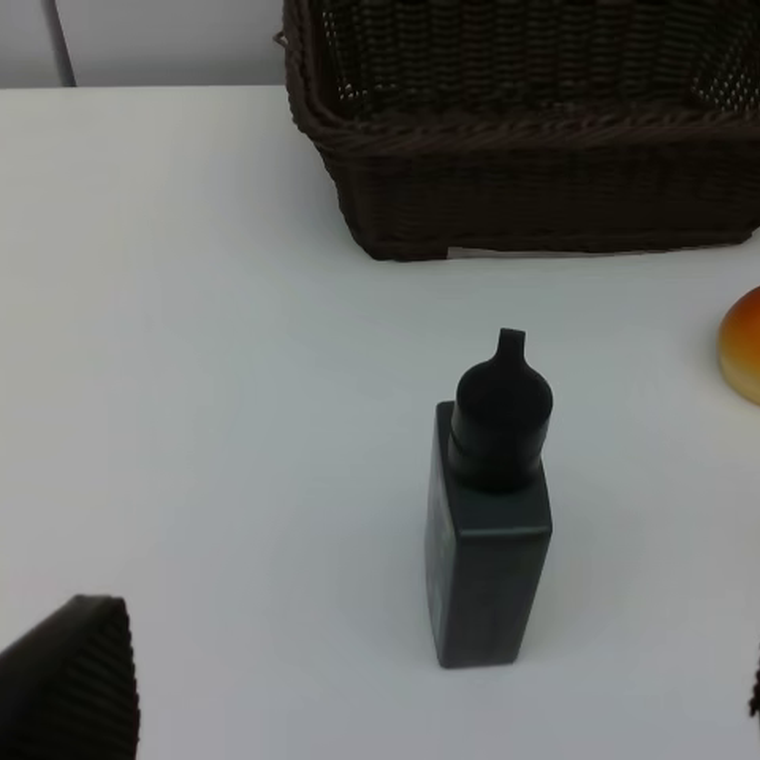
Relative to the camera, the dark basket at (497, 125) sits at a depth of 17.8 inches.
Relative to my fingers, the dark basket is on my right.
